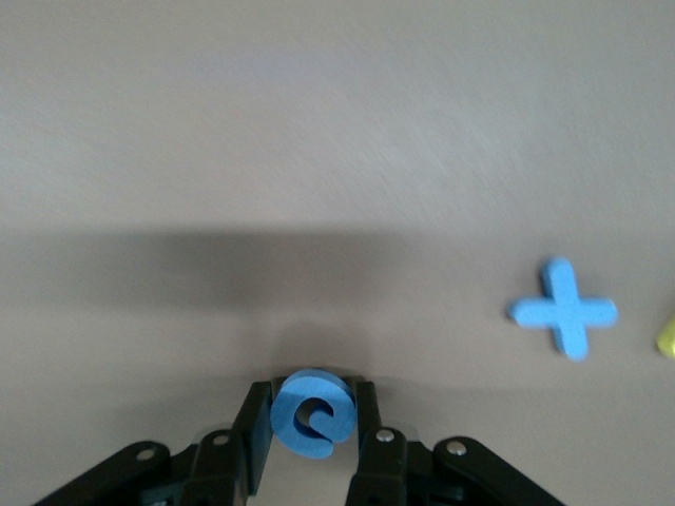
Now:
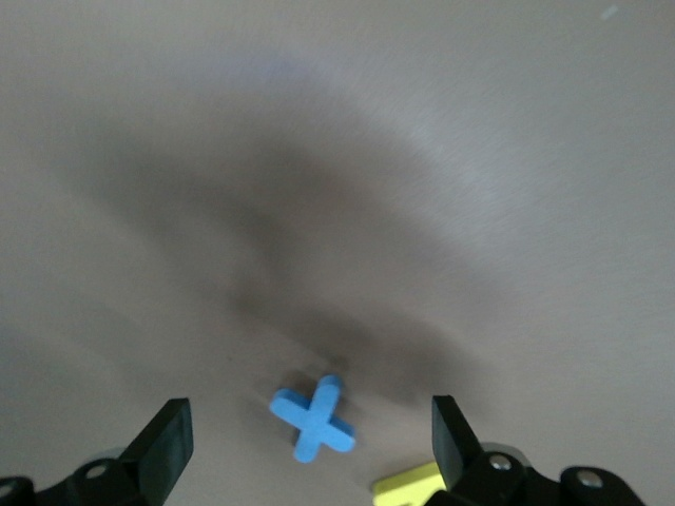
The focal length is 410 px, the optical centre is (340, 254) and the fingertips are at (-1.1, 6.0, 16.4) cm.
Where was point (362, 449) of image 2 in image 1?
[625, 314]
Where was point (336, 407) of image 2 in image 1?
[578, 283]
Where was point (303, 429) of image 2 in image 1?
[560, 326]
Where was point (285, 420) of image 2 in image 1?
[536, 327]
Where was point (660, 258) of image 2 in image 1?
out of view
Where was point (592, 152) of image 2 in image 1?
out of view
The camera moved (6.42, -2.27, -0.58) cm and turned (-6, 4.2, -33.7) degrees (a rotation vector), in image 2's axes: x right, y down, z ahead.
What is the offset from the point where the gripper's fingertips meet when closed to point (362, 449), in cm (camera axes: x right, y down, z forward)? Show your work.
Match in image 1: (625, 314)
Lens distortion: small
Corrected for the turn = (625, 314) rotated by (6, -4.2, 33.7) degrees = (514, 401)
Disparity in x = 514 - 362 = 152 px
Pixels from centre = 514 - 340 = 174 px
Depth = (focal length * move right - pixels from centre * move ahead) / disparity = (410 * 6.42 - 174 * (-0.58)) / 152 = (2632.2 - (-100.92)) / 152 = 2733.12 / 152 = 18.0 cm
Right of the camera = (x - centre x) * depth / focal length = (362 - 340) * 18.0 / 410 = 1.0 cm
Down from the camera = (y - centre y) * depth / focal length = (449 - 254) * 18.0 / 410 = 8.6 cm
From the fingertips = (right, down, depth) - fingertips = (1.0, 8.6, 18.0) - (-1.1, 6.0, 16.4) = (2.1, 2.6, 1.6) cm
Between the fingers? no
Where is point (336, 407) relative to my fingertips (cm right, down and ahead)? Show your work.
Match in image 1: (578, 283)
Lens distortion: small
Corrected for the turn = (578, 283) rotated by (6, -4.2, 33.7) degrees = (497, 354)
Disparity in x = 497 - 336 = 161 px
Pixels from centre = 497 - 340 = 157 px
Depth = (focal length * move right - pixels from centre * move ahead) / disparity = (410 * 6.42 - 157 * (-0.58)) / 161 = (2632.2 - (-91.06)) / 161 = 2723.26 / 161 = 16.9 cm
Right of the camera = (x - centre x) * depth / focal length = (336 - 340) * 16.9 / 410 = -0.2 cm
Down from the camera = (y - centre y) * depth / focal length = (407 - 254) * 16.9 / 410 = 6.3 cm
From the fingertips = (right, down, depth) - fingertips = (-0.2, 6.3, 16.9) - (-1.1, 6.0, 16.4) = (0.9, 0.3, 0.5) cm
Between the fingers? yes
